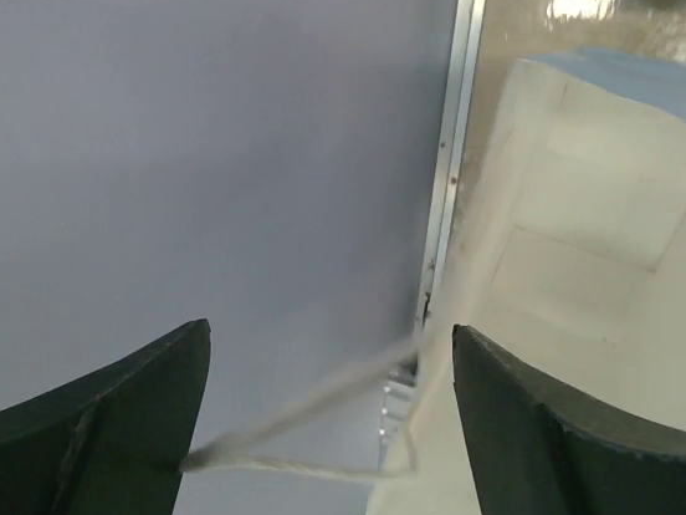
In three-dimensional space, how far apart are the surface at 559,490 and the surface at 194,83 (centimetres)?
About 16.3cm, straight-line.
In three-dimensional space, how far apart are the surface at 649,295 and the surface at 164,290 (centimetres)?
About 35.9cm, straight-line.
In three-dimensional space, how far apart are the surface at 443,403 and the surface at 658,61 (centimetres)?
About 35.3cm, straight-line.
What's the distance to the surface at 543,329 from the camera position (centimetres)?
About 42.3cm.
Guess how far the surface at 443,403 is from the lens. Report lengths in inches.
Roughly 19.6in from the viewpoint.
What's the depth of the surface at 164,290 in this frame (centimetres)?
18.7cm or so.
